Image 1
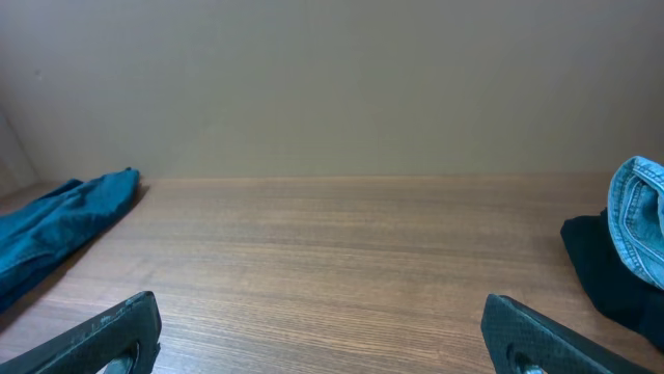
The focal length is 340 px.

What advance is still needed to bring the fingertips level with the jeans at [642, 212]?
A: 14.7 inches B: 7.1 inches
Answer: B
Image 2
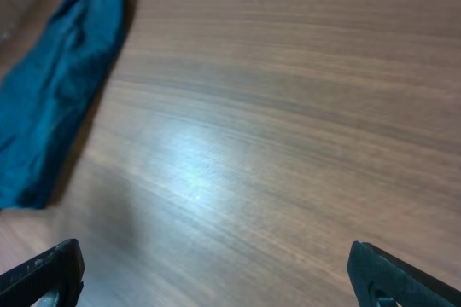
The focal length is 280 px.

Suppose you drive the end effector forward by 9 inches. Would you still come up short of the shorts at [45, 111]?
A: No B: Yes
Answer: B
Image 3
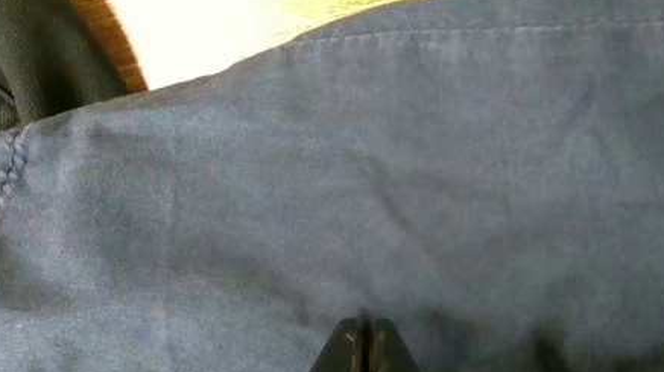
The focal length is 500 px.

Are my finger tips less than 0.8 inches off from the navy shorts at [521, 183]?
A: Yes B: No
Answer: B
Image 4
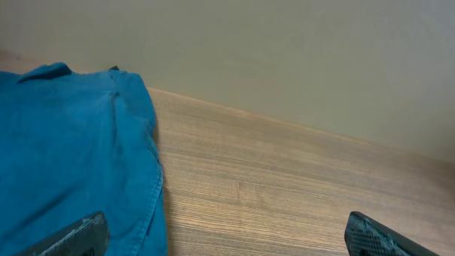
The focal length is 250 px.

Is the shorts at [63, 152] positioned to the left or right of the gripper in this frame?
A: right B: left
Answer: B
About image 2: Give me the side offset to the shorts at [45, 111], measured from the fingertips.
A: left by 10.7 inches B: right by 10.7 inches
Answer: A
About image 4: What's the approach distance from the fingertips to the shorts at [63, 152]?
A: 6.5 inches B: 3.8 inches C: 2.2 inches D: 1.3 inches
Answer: A
